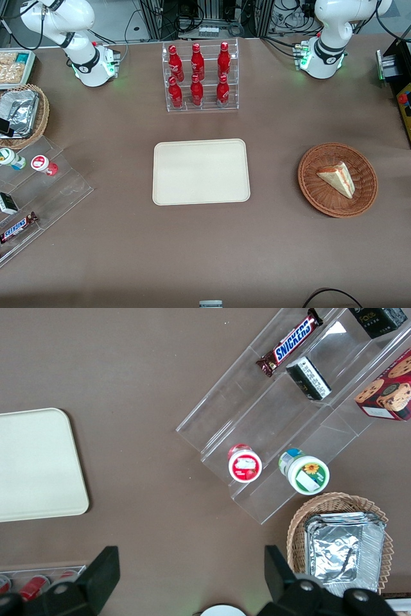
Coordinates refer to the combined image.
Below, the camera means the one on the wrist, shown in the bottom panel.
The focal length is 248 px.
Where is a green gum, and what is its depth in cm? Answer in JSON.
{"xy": [306, 472], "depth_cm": 34.9}
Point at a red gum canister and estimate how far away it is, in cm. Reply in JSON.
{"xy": [245, 463], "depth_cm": 40.8}
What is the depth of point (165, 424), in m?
0.569
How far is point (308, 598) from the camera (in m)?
0.087
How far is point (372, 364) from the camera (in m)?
0.399
